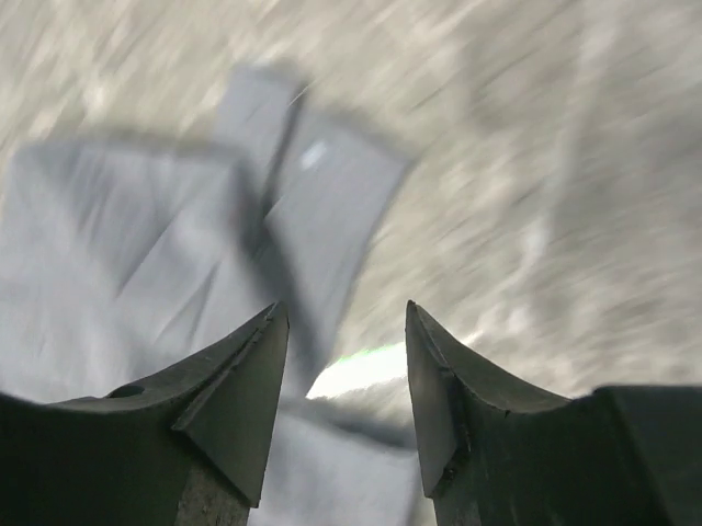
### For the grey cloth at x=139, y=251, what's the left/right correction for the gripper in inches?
Left: 5.8 in.

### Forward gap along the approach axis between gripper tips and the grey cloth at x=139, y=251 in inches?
4.4 in.

